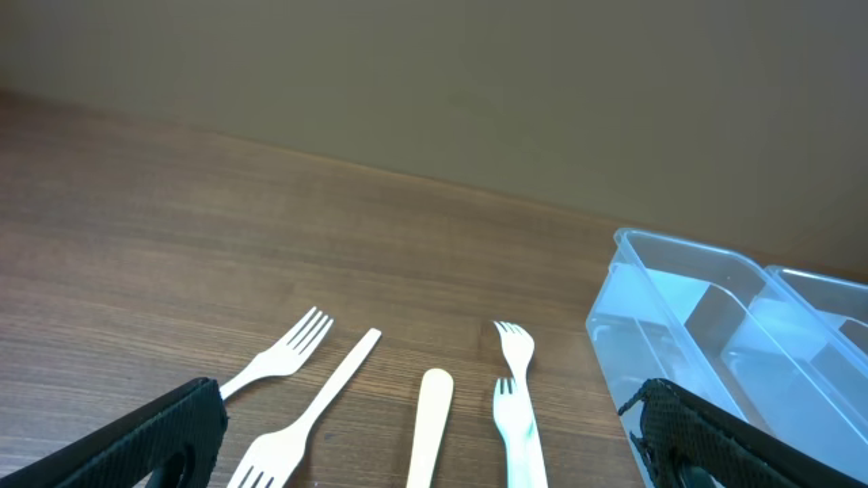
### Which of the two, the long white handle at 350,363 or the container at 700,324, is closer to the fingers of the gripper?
the long white handle

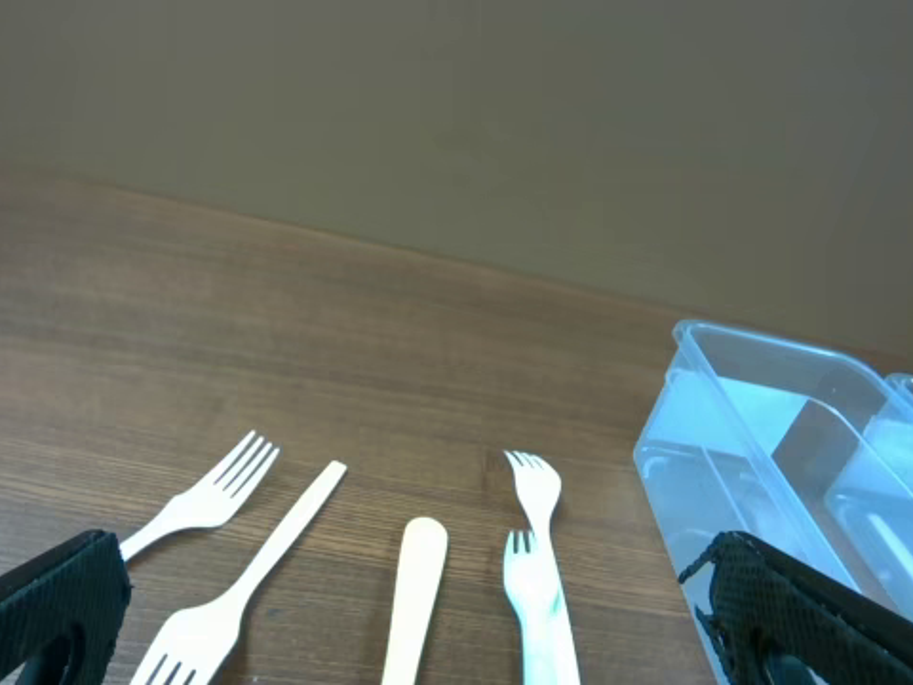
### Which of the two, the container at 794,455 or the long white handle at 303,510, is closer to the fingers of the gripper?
the long white handle

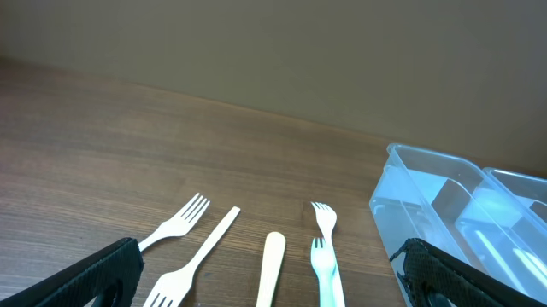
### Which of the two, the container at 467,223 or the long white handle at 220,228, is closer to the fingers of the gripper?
the long white handle

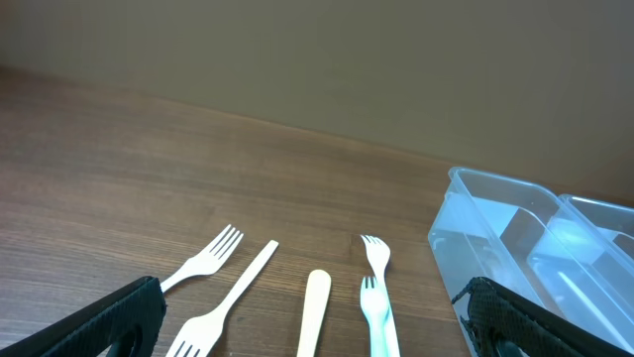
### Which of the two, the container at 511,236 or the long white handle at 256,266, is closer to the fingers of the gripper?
the long white handle

